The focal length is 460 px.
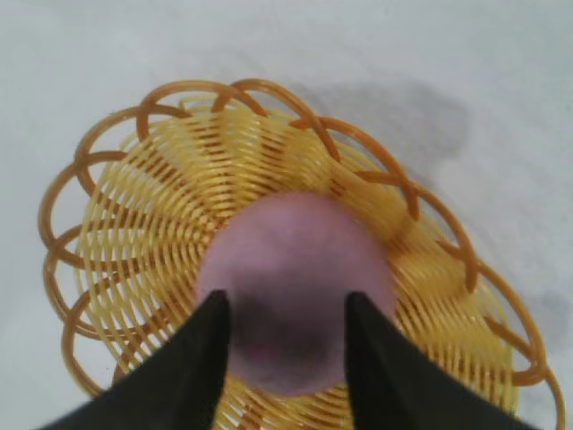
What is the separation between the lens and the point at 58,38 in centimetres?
18.1

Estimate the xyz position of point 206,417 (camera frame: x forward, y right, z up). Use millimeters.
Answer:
(95, -17, -44)

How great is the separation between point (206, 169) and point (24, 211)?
0.086 m

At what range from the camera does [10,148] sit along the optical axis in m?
0.188

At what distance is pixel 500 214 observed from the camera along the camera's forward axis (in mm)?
161

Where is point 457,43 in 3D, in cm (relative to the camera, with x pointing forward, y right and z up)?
(15.9, 5.8, 5.6)

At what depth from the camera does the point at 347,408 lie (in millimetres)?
164

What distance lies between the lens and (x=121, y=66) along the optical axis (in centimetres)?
17.8

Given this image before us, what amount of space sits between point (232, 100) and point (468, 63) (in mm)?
82

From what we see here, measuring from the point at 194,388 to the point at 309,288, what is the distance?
4.6 cm

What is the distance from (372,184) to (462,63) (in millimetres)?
62

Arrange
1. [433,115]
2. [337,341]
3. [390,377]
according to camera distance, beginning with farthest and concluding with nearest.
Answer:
[433,115] → [337,341] → [390,377]

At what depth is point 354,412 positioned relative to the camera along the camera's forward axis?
0.361ft

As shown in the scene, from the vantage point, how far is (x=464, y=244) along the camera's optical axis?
0.421 feet

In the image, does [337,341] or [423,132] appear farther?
[423,132]

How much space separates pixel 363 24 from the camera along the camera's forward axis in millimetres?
164

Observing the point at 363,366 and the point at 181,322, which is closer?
the point at 363,366

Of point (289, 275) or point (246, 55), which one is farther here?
point (246, 55)

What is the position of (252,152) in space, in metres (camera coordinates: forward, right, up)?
(0.152, -0.012, 0.018)

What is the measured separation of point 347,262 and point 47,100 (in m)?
0.138

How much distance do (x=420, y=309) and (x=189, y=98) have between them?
102 millimetres

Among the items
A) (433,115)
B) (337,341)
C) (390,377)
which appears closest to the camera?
(390,377)

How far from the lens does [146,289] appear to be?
16.4cm
